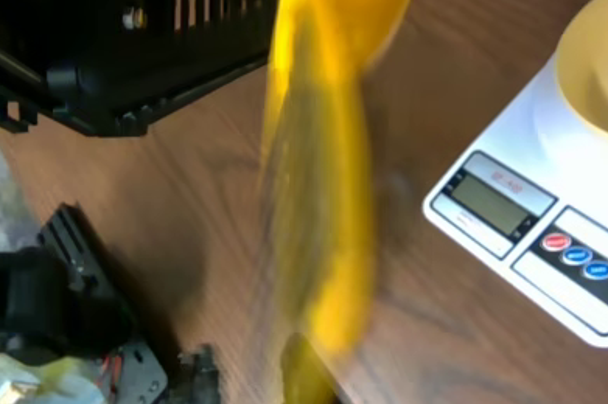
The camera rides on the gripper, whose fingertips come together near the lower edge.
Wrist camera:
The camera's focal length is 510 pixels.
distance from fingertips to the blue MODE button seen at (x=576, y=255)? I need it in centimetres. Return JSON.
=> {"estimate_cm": 31.3}
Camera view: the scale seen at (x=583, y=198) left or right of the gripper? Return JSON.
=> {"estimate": "right"}
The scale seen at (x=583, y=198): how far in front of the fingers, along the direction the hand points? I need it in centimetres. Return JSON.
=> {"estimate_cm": 22.9}
